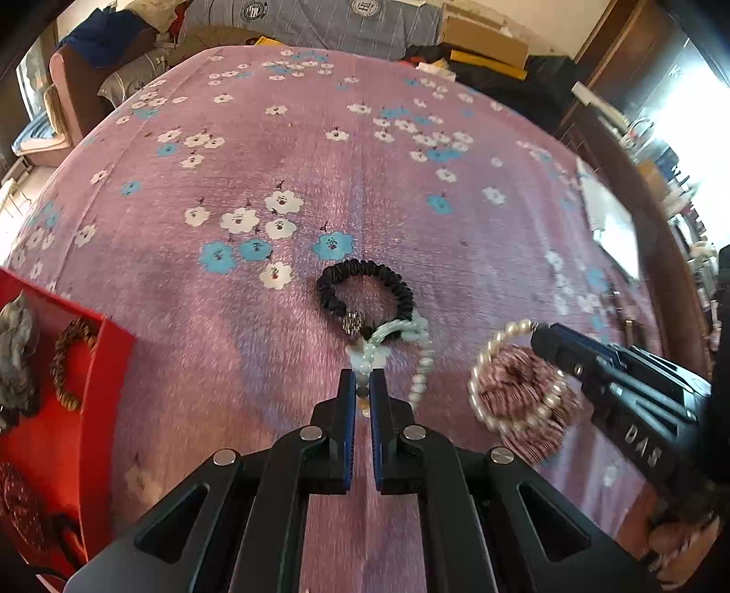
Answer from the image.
Tell me how far into the scene the black scrunchie at pixel <365, 291> sits, measured from the camera. I need it in inches. Digits only. -> 7
Tell me how far into the scene pixel <209, 348> sits, measured from the camera. I need it in inches. Digits only. -> 5
Tell me how far into the scene the pink floral bedspread at pixel <365, 160> sits, measured from the camera. I need it in inches. Digits only. -> 9
Tell me how far into the scene pixel <264, 187> sits, measured from the camera. I need it in inches. Digits only. -> 7
Tell me how far into the scene pixel <531, 300> sits, measured from the camera. I need it in inches. Digits only. -> 8
Tell me how far into the scene pixel <160, 454> sits, measured from the camera. I need it in inches. Digits only. -> 4
What's the camera's distance to pixel <182, 118>? I need it in inches. Digits only. -> 8
Which of pixel <293, 375> and pixel <338, 227> is the camera farther from? -> pixel <338, 227>
